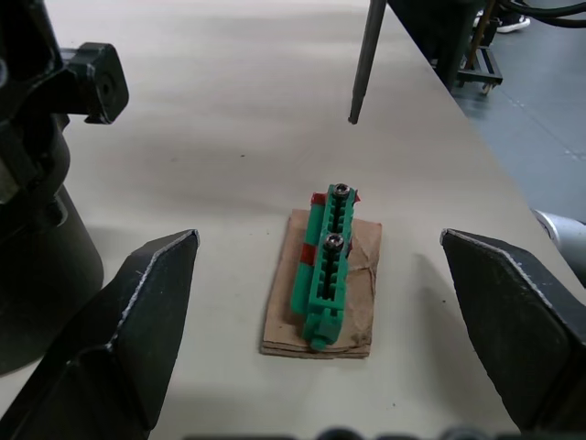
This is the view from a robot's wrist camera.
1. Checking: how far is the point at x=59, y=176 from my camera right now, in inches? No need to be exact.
Close to 3 inches.
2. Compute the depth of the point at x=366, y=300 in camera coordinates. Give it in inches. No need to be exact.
Close to 4 inches.
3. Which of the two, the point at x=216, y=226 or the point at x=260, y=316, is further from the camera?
the point at x=216, y=226
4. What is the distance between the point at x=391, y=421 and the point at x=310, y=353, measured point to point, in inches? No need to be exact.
Roughly 1 inch in a straight line.
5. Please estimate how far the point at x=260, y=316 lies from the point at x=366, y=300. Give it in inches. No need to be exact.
The distance is about 1 inch.
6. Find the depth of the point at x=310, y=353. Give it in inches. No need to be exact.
Roughly 3 inches from the viewpoint.
